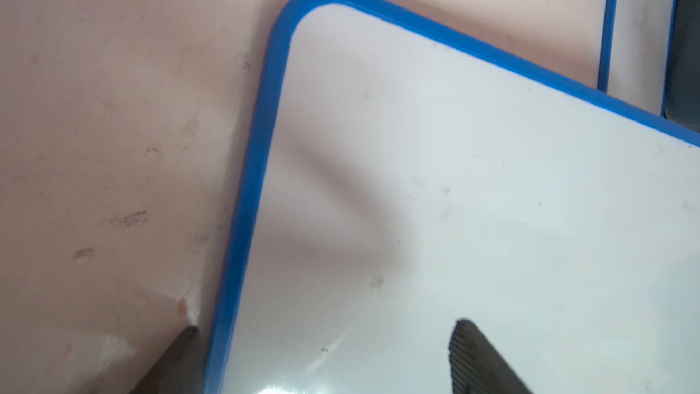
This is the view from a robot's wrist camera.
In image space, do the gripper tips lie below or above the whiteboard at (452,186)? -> below
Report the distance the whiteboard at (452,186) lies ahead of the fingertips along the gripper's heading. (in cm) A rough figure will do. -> 5 cm
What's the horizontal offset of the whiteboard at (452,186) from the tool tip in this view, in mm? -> right by 51 mm
